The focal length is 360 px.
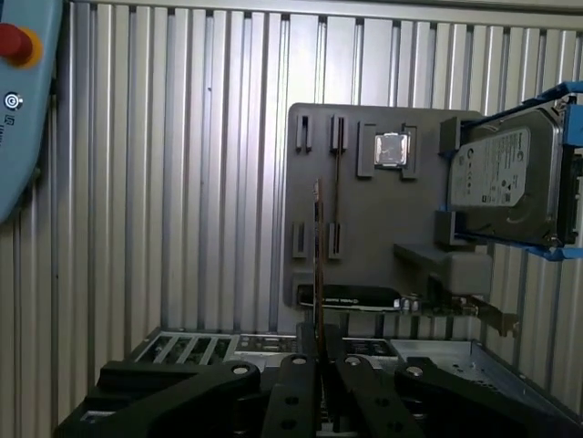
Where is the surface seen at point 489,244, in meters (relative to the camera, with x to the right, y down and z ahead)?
(0.218, 0.023, 0.394)

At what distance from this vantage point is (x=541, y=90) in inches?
15.15

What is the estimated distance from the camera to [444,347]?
39.2cm

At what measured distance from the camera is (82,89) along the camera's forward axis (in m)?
0.374

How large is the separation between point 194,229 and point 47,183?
0.534ft

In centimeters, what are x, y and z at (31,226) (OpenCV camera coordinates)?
(-27.9, 0.4, 38.1)

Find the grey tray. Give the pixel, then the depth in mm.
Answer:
[364,228], 381 mm

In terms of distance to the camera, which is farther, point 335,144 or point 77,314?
point 77,314

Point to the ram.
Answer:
(317, 255)

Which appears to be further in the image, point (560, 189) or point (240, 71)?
point (240, 71)

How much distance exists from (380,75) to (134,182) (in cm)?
28.4

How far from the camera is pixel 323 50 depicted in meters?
0.378

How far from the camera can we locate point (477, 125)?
0.329 m

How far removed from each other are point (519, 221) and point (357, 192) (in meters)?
0.154

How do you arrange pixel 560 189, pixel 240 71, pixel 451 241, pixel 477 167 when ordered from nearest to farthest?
pixel 560 189 → pixel 477 167 → pixel 451 241 → pixel 240 71

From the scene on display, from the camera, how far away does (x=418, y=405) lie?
0.347 ft

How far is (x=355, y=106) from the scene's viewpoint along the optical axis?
0.373 meters

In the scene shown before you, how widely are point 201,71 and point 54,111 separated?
16.1 centimetres

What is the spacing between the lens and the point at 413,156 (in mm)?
369
